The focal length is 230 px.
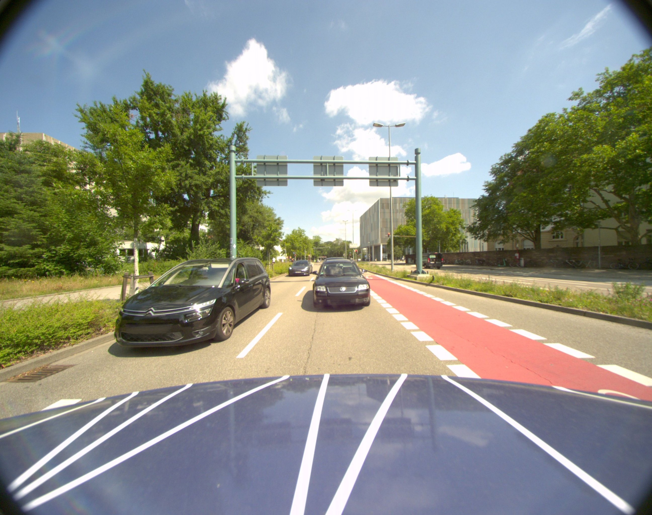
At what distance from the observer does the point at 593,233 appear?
28.8 metres

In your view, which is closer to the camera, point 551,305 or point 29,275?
point 551,305

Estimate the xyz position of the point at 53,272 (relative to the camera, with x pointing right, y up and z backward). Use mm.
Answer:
(-14238, -633, -11926)

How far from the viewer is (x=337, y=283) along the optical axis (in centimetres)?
635

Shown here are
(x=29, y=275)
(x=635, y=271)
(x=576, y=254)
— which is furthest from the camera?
(x=576, y=254)

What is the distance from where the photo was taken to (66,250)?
1217 cm

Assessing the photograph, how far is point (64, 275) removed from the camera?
489 inches

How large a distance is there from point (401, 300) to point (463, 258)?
3764 cm

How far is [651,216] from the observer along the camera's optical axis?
23961 mm

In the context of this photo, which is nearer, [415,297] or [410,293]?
[415,297]

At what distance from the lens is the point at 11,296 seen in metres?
8.46

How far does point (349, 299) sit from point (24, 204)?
59.2 ft

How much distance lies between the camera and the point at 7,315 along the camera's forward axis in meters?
3.89

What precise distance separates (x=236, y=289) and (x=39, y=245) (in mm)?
14904

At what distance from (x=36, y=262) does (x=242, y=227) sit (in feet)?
68.7

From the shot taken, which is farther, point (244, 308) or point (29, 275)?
point (29, 275)

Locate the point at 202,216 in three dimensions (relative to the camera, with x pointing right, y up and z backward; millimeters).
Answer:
(-11826, 4096, -21747)

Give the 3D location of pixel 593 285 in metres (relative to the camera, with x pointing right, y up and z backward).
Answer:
(15.38, -1.44, -13.24)

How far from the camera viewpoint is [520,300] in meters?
7.08

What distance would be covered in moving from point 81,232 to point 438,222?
2043 inches

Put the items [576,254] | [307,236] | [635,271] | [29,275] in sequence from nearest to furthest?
1. [29,275]
2. [635,271]
3. [576,254]
4. [307,236]

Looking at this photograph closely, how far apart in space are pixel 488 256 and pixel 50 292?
43.7 meters

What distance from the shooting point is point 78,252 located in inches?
481
